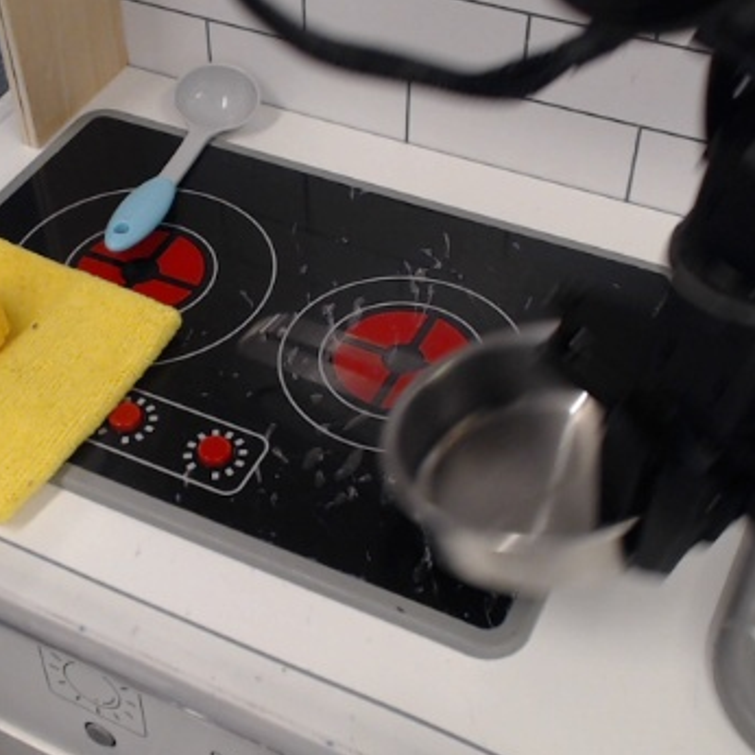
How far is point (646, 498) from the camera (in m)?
0.389
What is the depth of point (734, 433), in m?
0.336
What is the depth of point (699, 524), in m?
0.353
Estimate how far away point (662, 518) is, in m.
0.364
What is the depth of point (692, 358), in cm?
33.1
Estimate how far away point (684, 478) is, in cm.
34.9
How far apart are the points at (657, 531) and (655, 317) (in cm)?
5.9
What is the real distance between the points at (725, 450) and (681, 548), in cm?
3.4
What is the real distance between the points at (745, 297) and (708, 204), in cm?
2.3
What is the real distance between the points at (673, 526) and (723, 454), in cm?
2.7
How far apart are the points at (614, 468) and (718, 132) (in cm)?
10.5
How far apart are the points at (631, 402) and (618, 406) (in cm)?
0.4
